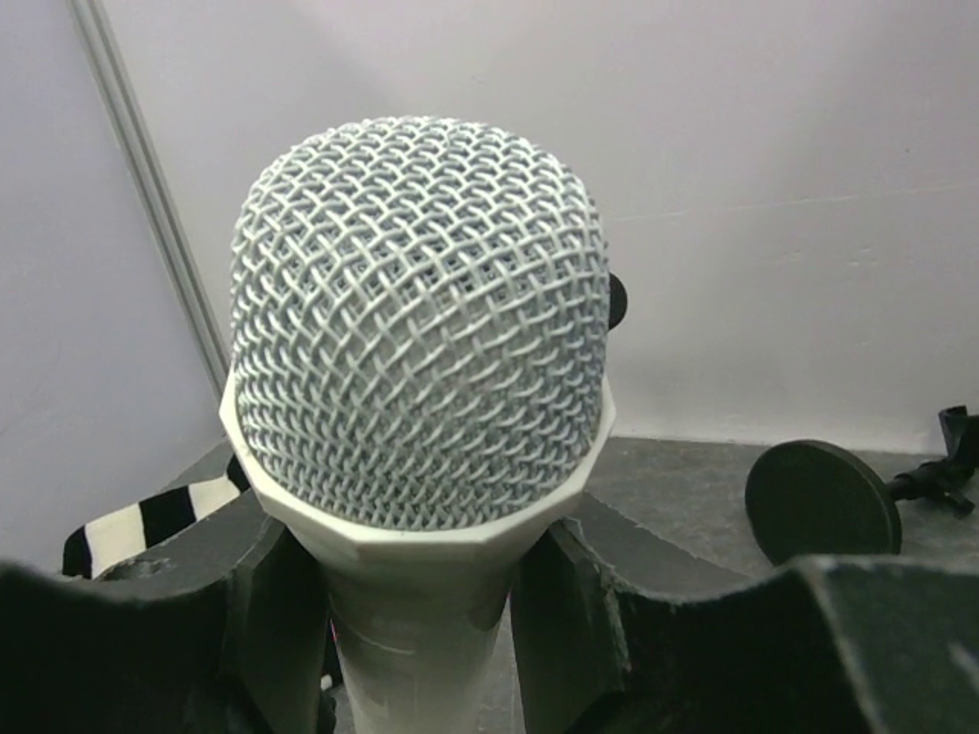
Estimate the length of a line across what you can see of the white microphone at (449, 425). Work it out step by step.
Physical size ≈ 4.9 cm
Edges: (225, 425), (609, 425)
Size in the image = 609 - 225 = 384 px
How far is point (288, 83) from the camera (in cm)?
76.9
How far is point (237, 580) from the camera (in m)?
0.070
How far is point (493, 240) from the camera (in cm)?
7.0
